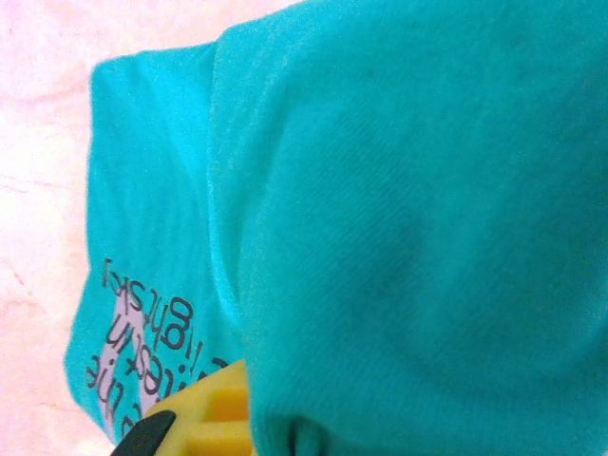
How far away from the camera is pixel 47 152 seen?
21.8cm

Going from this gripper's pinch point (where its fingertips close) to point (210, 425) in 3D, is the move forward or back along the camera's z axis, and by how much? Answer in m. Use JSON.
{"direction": "back", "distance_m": 0.033}

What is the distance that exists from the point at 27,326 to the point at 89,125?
123mm

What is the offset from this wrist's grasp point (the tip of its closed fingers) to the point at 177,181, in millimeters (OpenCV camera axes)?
(-52, -55, 61)

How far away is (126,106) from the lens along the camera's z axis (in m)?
0.171

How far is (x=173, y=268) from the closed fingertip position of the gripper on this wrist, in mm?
80

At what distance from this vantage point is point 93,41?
0.217 metres

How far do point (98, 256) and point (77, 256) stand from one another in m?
0.045

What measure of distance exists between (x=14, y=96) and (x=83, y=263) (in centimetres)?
11.1

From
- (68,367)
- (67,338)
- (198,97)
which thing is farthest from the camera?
(67,338)

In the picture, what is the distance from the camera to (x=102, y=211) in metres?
0.178

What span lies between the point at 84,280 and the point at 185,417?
183 millimetres

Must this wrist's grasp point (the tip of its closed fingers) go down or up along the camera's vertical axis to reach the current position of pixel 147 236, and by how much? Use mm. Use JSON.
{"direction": "up", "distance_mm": 32}

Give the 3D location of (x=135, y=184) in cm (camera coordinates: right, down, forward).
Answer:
(-7.5, -2.0, 16.9)

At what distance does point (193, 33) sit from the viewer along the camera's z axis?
209 mm

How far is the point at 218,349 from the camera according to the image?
129 millimetres

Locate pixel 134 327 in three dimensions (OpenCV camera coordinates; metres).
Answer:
(-0.071, 0.042, 0.161)

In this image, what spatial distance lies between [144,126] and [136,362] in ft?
0.334

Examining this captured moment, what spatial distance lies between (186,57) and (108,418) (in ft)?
0.510

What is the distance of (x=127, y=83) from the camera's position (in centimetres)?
17.0

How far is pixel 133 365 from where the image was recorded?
155mm

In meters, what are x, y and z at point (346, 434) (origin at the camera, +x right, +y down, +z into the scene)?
(0.007, 0.032, 0.057)

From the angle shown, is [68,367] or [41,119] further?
[41,119]

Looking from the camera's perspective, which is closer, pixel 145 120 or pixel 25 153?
pixel 145 120

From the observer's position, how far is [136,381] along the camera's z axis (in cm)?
15.2

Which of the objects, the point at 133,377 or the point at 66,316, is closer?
the point at 133,377

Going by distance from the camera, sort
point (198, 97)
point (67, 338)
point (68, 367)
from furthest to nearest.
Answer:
point (67, 338) > point (68, 367) > point (198, 97)
